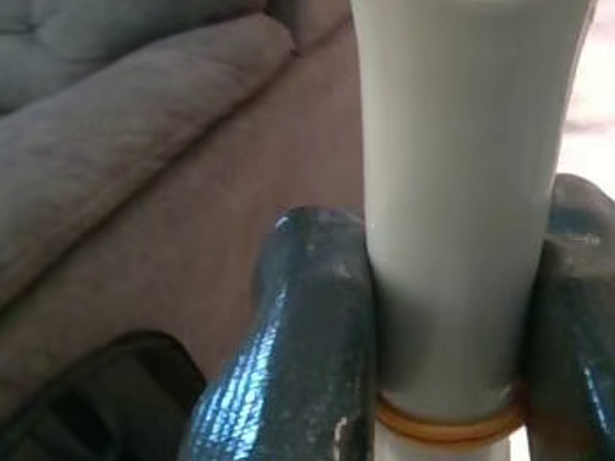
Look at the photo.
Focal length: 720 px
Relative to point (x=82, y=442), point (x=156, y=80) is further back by 6.6 inches.
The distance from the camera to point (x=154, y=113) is 32.2 inches.
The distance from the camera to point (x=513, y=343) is 3.3 inches.
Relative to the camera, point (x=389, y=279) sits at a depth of 3.2 inches.
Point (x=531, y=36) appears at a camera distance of 2.4 inches.
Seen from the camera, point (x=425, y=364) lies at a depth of 3.4 inches.
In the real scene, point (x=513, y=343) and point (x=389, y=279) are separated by 0.7 inches, point to point.
